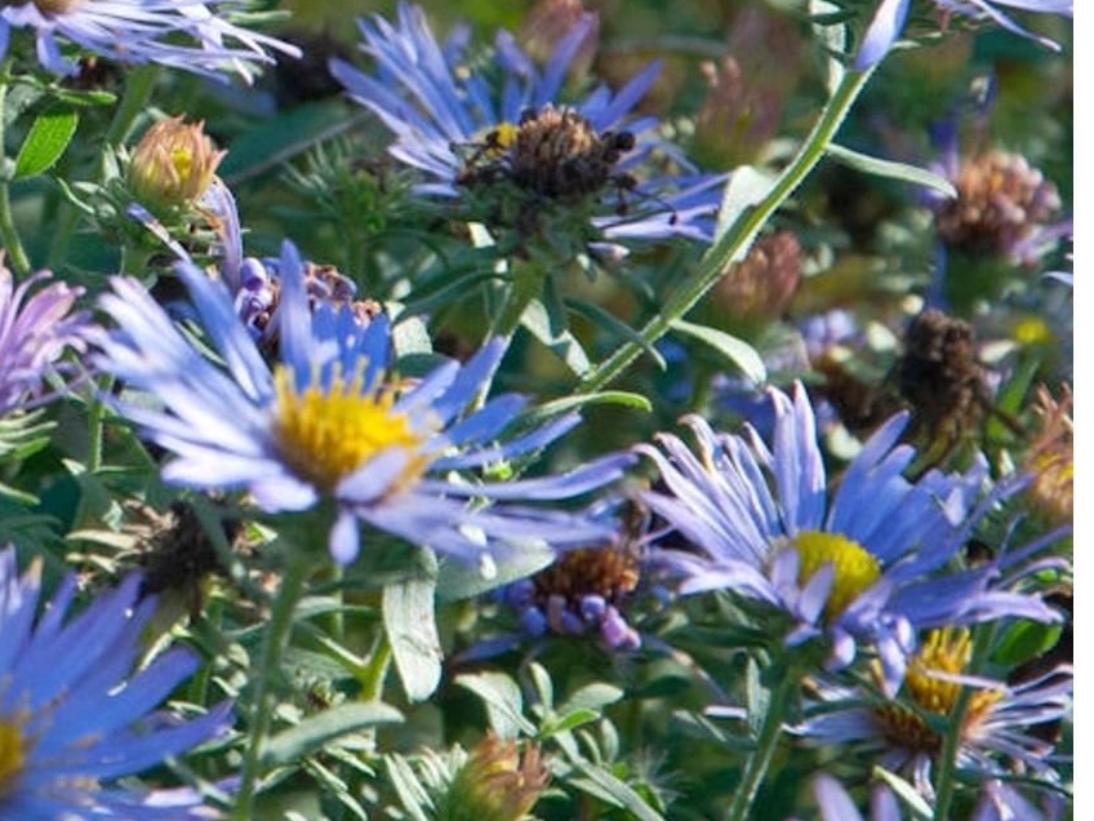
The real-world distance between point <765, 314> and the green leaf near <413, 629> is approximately 70 mm.
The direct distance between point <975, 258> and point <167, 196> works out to 107 mm.
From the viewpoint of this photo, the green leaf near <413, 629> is 314 mm away.
